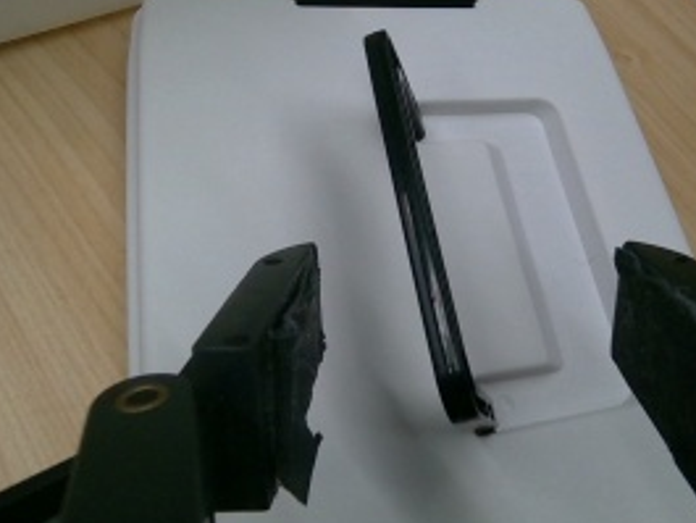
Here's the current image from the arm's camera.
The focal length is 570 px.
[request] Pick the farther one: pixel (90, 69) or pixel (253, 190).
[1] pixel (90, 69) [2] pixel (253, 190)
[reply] 1
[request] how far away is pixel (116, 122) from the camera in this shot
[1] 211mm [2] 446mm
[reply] 1
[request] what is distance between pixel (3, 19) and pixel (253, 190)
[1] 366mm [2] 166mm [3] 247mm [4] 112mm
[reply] 4
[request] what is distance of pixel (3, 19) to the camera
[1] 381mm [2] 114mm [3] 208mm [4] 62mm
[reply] 3
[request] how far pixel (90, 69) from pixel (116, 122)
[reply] 25mm
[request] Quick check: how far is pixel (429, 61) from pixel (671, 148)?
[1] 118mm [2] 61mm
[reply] 1
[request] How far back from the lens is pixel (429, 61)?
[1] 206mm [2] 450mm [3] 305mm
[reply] 1
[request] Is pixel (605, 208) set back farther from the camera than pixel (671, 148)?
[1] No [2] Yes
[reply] 1
